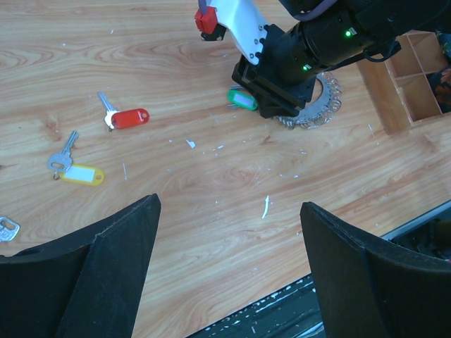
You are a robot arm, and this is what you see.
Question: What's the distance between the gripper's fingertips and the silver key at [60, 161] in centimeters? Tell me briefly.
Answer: About 26.2 centimeters.

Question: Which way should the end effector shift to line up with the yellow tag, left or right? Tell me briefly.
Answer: That's left.

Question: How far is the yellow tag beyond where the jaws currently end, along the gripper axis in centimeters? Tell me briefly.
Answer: I'd say 11.9 centimeters.

